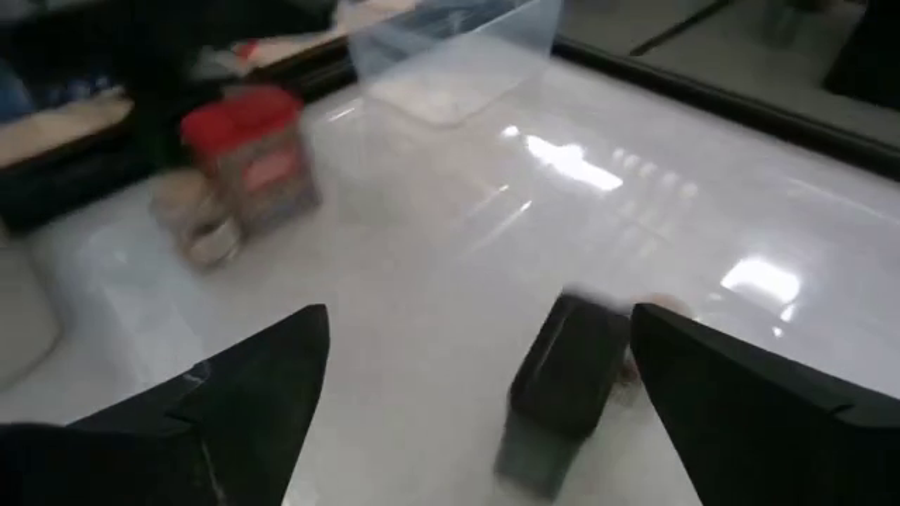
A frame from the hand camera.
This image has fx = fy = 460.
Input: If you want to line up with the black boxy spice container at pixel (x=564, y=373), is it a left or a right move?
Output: right
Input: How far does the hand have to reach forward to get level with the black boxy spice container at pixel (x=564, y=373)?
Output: 5 cm
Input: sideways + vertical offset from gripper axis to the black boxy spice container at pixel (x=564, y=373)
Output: right 3 cm and down 5 cm
